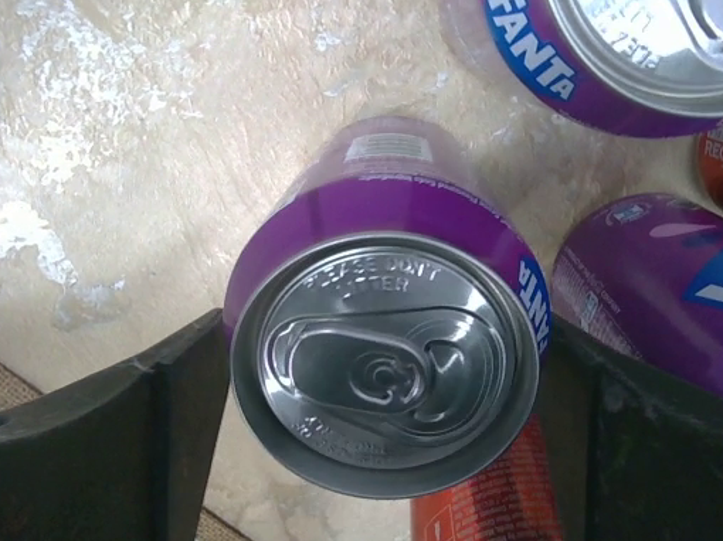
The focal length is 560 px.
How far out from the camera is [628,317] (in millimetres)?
142

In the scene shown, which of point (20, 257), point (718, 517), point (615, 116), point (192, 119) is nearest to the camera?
point (718, 517)

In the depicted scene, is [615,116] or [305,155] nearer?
[615,116]

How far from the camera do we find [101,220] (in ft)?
0.695

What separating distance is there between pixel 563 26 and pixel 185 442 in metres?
0.102

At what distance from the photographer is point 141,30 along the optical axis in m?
0.186

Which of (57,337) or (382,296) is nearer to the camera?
(382,296)

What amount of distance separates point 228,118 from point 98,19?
5.2cm

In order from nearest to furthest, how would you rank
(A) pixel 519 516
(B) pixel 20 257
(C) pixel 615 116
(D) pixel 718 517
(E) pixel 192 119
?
(D) pixel 718 517, (C) pixel 615 116, (A) pixel 519 516, (E) pixel 192 119, (B) pixel 20 257

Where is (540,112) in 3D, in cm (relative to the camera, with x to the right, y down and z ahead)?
(6.2, -5.4, 18.8)

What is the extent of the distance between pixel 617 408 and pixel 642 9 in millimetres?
62

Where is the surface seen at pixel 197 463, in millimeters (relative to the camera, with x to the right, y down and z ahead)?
(-36, 42, 123)

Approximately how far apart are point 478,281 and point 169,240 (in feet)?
0.505

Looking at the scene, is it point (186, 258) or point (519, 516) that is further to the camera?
point (186, 258)

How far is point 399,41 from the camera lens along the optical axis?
18.2cm

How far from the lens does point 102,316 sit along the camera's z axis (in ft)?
0.746

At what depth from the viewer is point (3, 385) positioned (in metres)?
0.237

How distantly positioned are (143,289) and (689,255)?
190 mm

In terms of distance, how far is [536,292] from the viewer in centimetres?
10.0

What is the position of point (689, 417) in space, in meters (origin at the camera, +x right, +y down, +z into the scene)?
(0.046, 0.021, 0.076)

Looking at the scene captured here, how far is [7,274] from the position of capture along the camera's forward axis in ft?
0.731

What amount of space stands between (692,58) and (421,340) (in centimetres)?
5.9

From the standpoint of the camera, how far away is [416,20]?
0.588 feet
